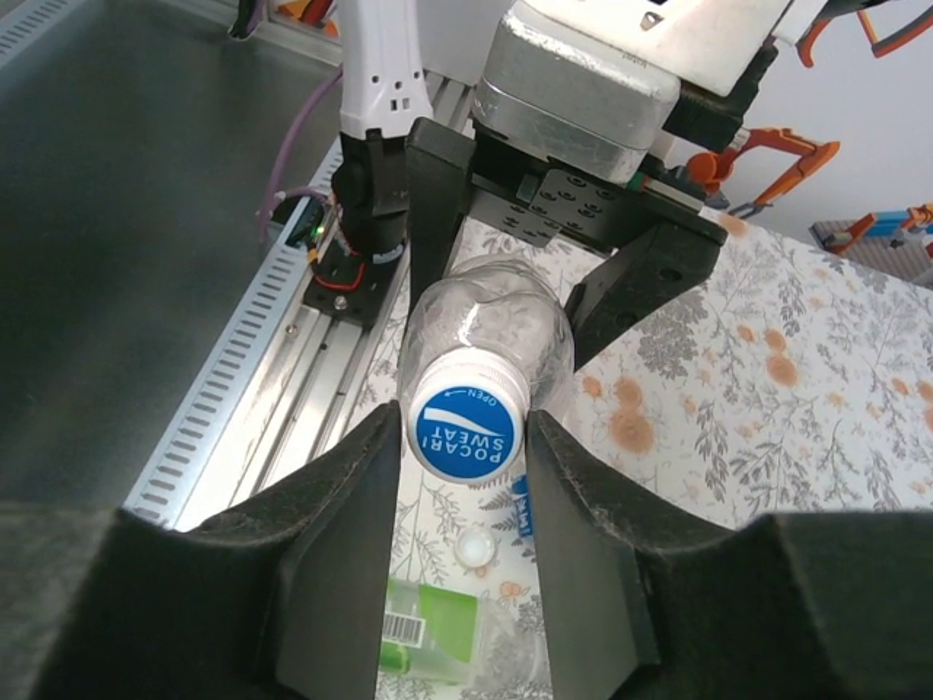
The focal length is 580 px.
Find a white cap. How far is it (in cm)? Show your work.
Location: (468, 411)
Opposite edges: (454, 482), (480, 349)
Apparent size = √((480 − 454)² + (482 − 349)²) = 136 px
Physical size ≈ 3.5 cm
Distance from the camera = focal length × physical size / apparent size = 580 × 3.5 / 136 = 14.9 cm
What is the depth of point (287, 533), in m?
0.069
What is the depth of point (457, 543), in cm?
45.6
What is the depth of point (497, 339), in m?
0.167
